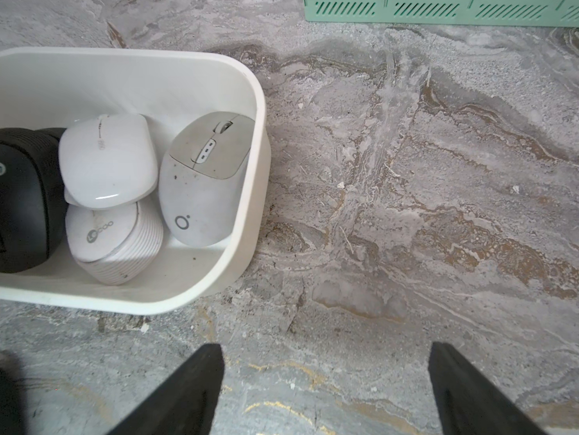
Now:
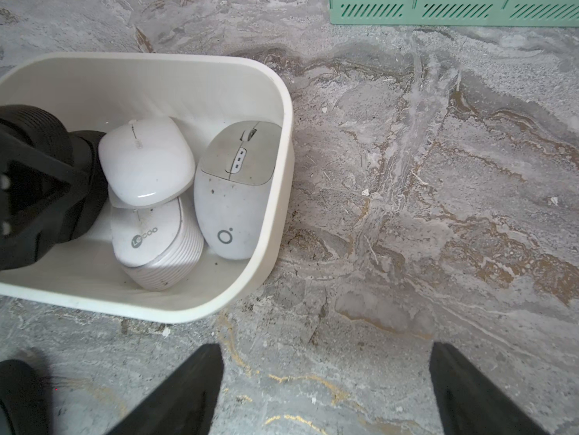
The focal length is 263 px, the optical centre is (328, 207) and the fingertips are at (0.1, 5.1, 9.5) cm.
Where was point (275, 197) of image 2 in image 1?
[249, 189]
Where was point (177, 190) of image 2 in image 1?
[141, 193]
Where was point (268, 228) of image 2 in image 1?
[241, 221]
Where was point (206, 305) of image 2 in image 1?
[179, 296]
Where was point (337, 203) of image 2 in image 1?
[313, 196]
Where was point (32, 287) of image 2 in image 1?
[3, 286]
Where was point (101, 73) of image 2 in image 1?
[69, 68]
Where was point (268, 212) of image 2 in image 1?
[241, 204]
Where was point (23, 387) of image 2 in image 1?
out of view
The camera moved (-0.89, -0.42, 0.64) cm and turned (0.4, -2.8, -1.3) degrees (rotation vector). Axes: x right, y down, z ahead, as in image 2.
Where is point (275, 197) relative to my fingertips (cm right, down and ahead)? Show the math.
Same point in image 1: (249, 189)
Lens distortion: small
Corrected for the turn = (249, 189) rotated by (-0.4, 2.8, 1.3) degrees = (263, 189)
Parallax in x = 263 - 275 = -12 px
Pixels from centre = 263 - 328 = -65 px
Depth = (focal length * move right - pixels from centre * move ahead) / parallax = (263 * (-0.89) - (-65) * 0.64) / (-12) = (-234.07 - (-41.6)) / (-12) = -192.47 / (-12) = 16.0 cm
Right of the camera = (x - centre x) * depth / focal length = (275 - 328) * 16.0 / 263 = -3.2 cm
Down from the camera = (y - centre y) * depth / focal length = (197 - 207) * 16.0 / 263 = -0.6 cm
Offset = (right, down, depth) - fingertips = (-3.2, -0.6, 16.0) - (0.1, 5.1, 9.5) = (-3.3, -5.7, 6.5) cm
Between the fingers? no
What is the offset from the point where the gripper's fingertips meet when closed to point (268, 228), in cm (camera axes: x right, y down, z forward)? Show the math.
Same point in image 1: (241, 221)
Lens distortion: small
Corrected for the turn = (241, 221) rotated by (-0.4, 2.8, 1.3) degrees = (255, 221)
Parallax in x = 255 - 268 = -13 px
Pixels from centre = 255 - 328 = -73 px
Depth = (focal length * move right - pixels from centre * move ahead) / parallax = (263 * (-0.89) - (-73) * 0.64) / (-13) = (-234.07 - (-46.72)) / (-13) = -187.35 / (-13) = 14.4 cm
Right of the camera = (x - centre x) * depth / focal length = (268 - 328) * 14.4 / 263 = -3.3 cm
Down from the camera = (y - centre y) * depth / focal length = (228 - 207) * 14.4 / 263 = 1.1 cm
Offset = (right, down, depth) - fingertips = (-3.3, 1.1, 14.4) - (0.1, 5.1, 9.5) = (-3.4, -4.0, 4.9) cm
Between the fingers? no
